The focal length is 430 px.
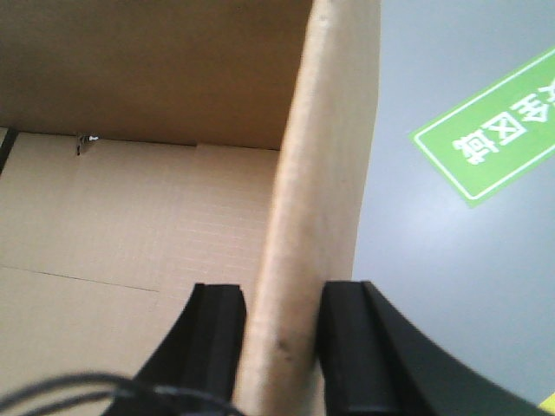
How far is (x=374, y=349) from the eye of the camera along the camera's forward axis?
8.7cm

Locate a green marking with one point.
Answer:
(494, 139)

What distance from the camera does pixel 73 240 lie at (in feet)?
1.209

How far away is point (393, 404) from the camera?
74 millimetres

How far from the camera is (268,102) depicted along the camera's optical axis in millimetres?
274

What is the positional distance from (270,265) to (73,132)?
13.68 inches

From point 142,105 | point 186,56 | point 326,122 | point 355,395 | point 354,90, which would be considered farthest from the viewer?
point 142,105

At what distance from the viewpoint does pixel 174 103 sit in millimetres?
294

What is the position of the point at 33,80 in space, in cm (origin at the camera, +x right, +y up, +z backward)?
(-17.3, 8.2, -30.8)

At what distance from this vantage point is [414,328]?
9.0 cm

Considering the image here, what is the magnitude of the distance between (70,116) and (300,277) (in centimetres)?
31.4

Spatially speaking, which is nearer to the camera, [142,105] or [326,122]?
[326,122]

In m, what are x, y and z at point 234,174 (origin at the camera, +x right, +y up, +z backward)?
(-0.035, 0.016, -0.356)

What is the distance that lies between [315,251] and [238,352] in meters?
0.029

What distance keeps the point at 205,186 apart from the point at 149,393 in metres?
0.295

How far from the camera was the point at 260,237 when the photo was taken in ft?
1.109

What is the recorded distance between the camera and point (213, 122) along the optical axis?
31.5cm

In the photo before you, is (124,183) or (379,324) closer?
(379,324)
